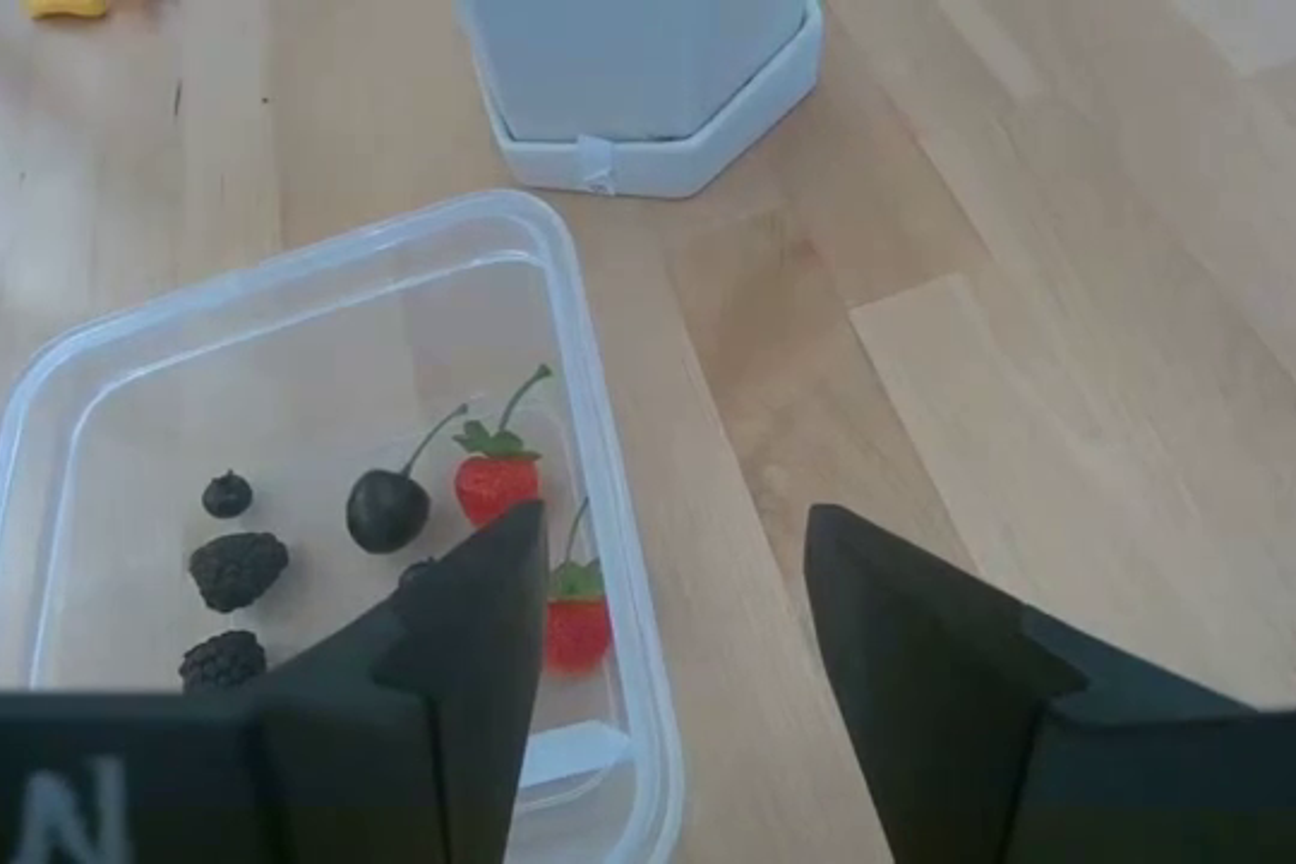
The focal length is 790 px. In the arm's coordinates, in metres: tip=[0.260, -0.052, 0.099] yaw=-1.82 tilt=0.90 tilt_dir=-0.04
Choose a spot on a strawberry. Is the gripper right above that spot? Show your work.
Strawberry: pixel (495, 476)
Spot straight below the gripper: (751, 706)
Offset right in the picture ≈ -0.064 m
Offset up in the picture ≈ 0.061 m
Picture right, in the arm's axes = (cos(yaw), sin(yaw)) = (cos(-1.82), sin(-1.82)) = (-0.247, -0.969)
Picture up, in the arm's axes = (-sin(yaw), cos(yaw)) = (0.969, -0.247)
Move = offset right · picture right + offset up · picture up = -0.064 · (-0.247, -0.969) + 0.061 · (0.969, -0.247) = (0.075, 0.047) m
Goal = tip + move = (0.260, -0.052) + (0.075, 0.047) = (0.335, -0.005) m
Length of the move = √(0.075² + 0.047²) = 0.089 m
Lined up (within 0.02 m)? 0.089 ≥ 0.02, so no
